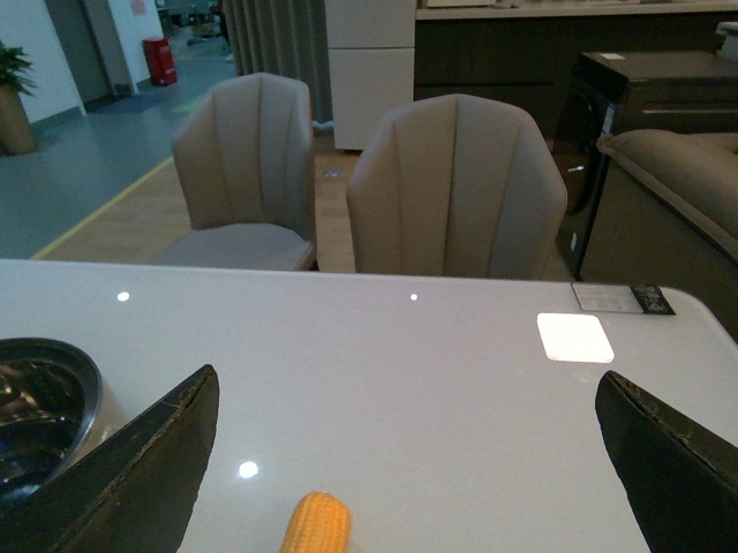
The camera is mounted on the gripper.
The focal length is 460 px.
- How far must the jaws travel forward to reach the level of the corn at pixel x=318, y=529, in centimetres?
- 14.6 centimetres.
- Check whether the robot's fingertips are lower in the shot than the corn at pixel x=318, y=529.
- No.
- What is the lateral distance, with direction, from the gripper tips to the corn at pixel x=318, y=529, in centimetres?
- 5.0 centimetres to the left.
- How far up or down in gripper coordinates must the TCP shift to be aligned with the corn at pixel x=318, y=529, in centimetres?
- 29.4 centimetres down.
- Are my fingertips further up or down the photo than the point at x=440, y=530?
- Up.
